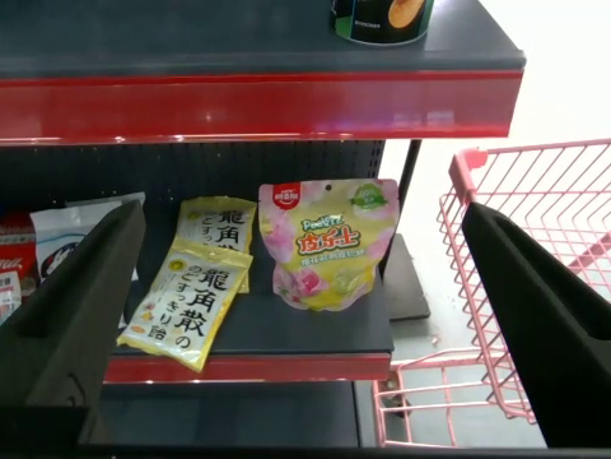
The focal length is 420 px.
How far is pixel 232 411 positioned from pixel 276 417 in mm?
97

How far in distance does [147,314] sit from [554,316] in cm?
55.8

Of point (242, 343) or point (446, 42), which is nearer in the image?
point (446, 42)

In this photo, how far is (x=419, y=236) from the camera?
134.5 centimetres

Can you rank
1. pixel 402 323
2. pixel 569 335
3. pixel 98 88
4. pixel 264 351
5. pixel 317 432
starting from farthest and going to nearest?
1. pixel 402 323
2. pixel 317 432
3. pixel 264 351
4. pixel 98 88
5. pixel 569 335

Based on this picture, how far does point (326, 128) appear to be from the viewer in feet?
0.87

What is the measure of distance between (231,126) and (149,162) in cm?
46.3

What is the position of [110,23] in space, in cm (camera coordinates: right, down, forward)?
(-14.0, -14.7, 28.6)

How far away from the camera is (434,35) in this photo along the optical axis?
273 mm

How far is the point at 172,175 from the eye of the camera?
0.69 meters

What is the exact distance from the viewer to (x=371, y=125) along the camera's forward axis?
0.27 meters

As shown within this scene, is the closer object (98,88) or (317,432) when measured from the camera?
(98,88)

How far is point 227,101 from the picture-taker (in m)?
0.25

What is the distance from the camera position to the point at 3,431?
55 millimetres

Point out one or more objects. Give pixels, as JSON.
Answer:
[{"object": "pink cart", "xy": [577, 255]}]

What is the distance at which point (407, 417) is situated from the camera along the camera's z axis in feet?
3.16

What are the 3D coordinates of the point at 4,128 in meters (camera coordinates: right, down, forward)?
(-0.190, -0.064, 0.247)

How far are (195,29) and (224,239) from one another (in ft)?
1.37
